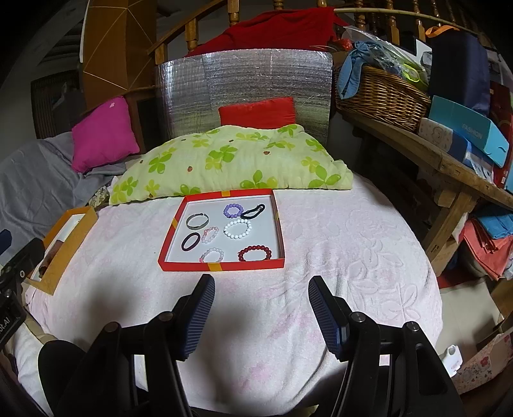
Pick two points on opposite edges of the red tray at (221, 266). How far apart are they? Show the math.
Physical size ≈ 28.0 cm
Opposite edges: (167, 233), (281, 228)
Apparent size = √((281 − 167)² + (233 − 228)²) = 114 px
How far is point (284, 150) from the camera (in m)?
0.61
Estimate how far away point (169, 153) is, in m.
0.63
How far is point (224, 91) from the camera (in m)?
0.90
